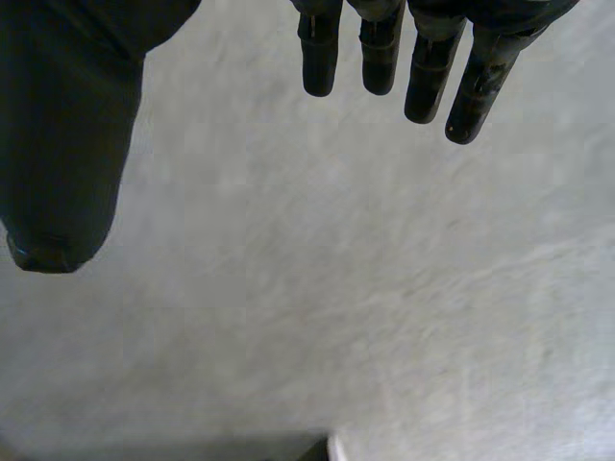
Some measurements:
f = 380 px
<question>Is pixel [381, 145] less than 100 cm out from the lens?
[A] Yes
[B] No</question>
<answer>[A] Yes</answer>
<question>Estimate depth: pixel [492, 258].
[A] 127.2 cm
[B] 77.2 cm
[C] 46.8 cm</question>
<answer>[B] 77.2 cm</answer>
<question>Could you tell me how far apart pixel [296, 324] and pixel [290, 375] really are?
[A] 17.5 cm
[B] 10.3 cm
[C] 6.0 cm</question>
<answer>[A] 17.5 cm</answer>
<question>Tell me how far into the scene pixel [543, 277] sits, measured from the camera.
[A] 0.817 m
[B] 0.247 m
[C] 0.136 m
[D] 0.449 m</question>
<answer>[A] 0.817 m</answer>
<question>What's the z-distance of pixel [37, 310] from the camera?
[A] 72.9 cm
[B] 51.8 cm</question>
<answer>[A] 72.9 cm</answer>
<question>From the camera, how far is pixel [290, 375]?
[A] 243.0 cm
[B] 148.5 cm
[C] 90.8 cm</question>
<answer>[C] 90.8 cm</answer>
